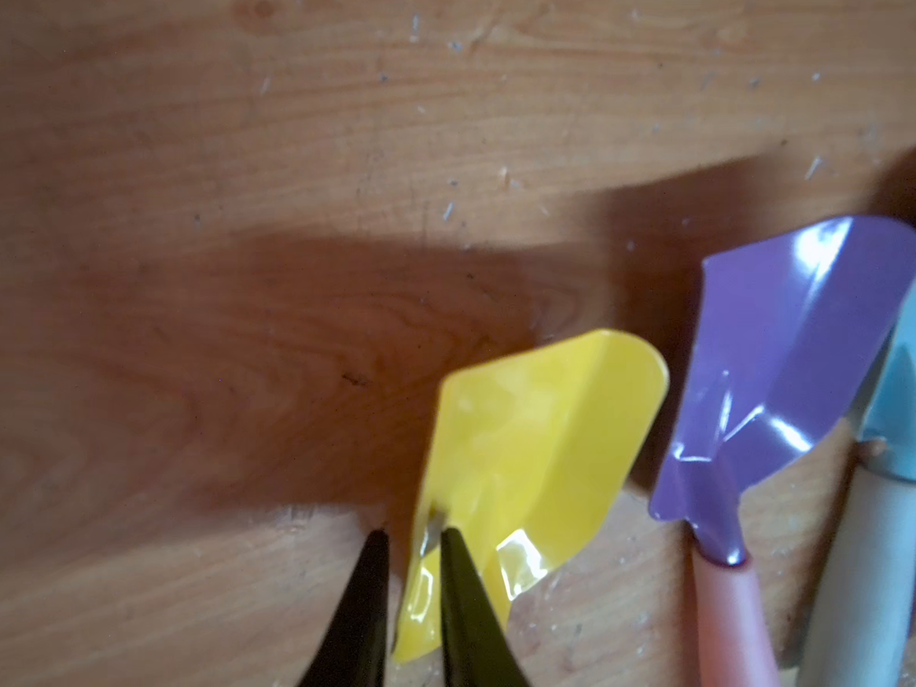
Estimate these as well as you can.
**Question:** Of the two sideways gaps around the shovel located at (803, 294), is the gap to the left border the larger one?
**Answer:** yes

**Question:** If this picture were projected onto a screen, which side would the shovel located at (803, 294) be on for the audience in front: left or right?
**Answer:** right

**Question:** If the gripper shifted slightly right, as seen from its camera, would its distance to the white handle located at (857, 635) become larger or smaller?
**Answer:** smaller

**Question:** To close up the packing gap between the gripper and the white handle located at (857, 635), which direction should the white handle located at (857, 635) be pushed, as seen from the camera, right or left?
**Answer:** left

